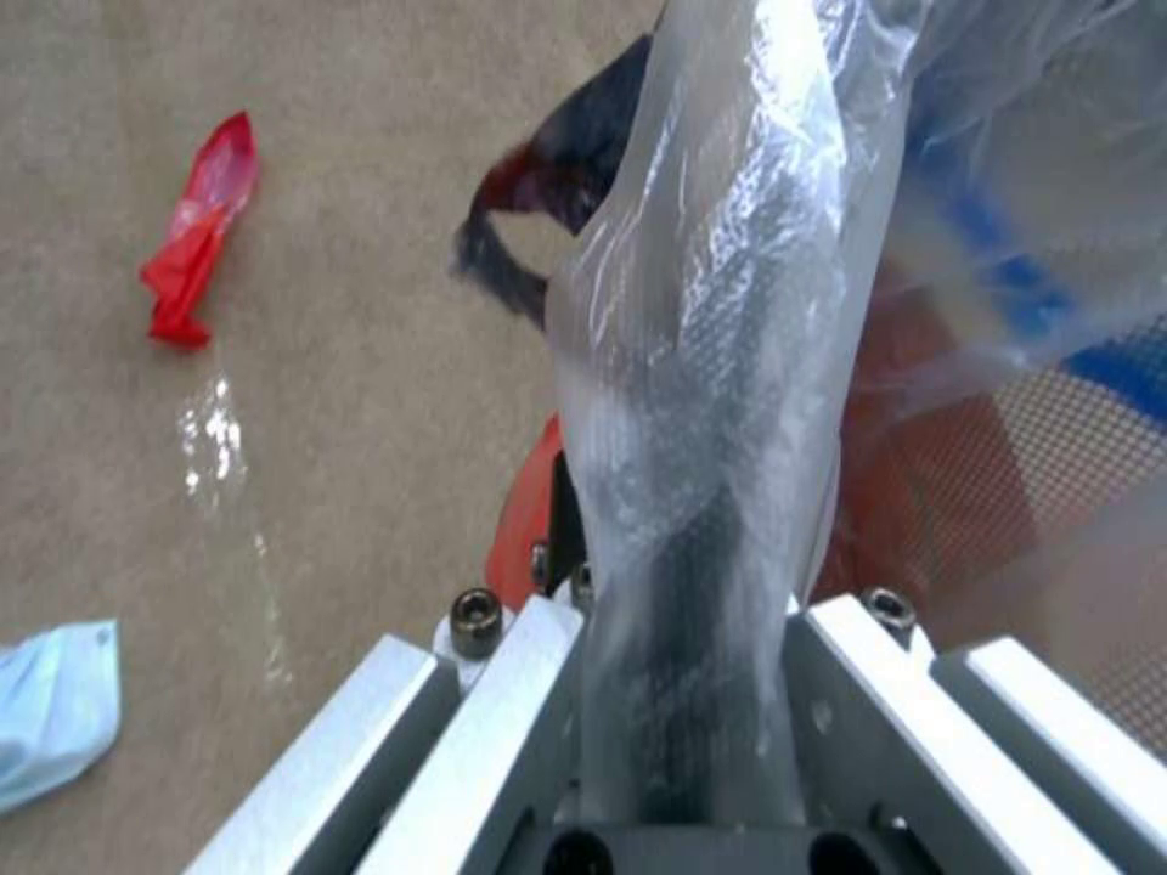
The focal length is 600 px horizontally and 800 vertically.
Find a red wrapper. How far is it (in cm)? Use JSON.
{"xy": [197, 227], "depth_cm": 52.4}
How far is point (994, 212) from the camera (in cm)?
15.3
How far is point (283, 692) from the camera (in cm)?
42.9
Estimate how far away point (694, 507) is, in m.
0.091
